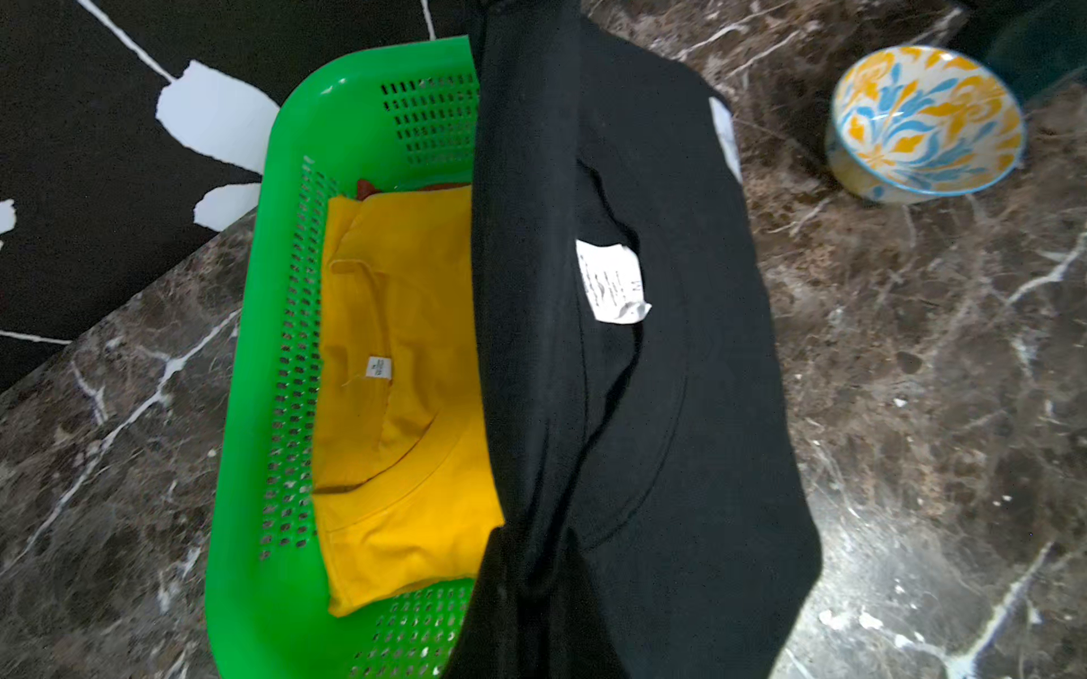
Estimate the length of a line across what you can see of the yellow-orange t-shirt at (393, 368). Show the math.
Real size ≈ 26.2 cm
Endpoints: (377, 194), (415, 588)
Size in the image = √((415 − 377)² + (588 − 194)²) = 396 px
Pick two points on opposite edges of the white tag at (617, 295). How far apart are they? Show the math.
Real size ≈ 3.0 cm
Endpoints: (604, 247), (625, 324)
Size in the image = √((625 − 604)² + (324 − 247)²) = 80 px
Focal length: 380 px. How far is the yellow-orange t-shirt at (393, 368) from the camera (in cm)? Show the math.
Distance = focal length × real size ÷ size in the image = 380 × 26.2 ÷ 396 = 25.1 cm
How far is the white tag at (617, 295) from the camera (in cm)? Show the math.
Distance = focal length × real size ÷ size in the image = 380 × 3.0 ÷ 80 = 14.2 cm
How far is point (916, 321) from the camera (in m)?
0.292
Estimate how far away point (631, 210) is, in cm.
16.4
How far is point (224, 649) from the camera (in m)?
0.182
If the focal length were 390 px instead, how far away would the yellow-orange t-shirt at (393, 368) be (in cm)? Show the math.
Distance = focal length × real size ÷ size in the image = 390 × 26.2 ÷ 396 = 25.8 cm
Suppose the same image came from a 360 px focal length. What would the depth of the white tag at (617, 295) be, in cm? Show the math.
Distance = focal length × real size ÷ size in the image = 360 × 3.0 ÷ 80 = 13.5 cm
